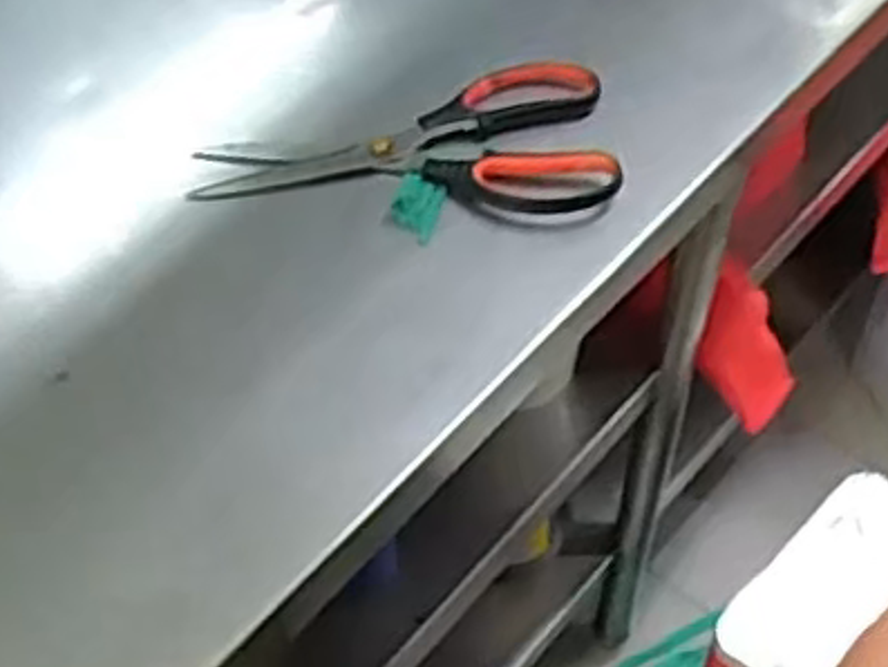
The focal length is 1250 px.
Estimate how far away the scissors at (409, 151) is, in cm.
71.6
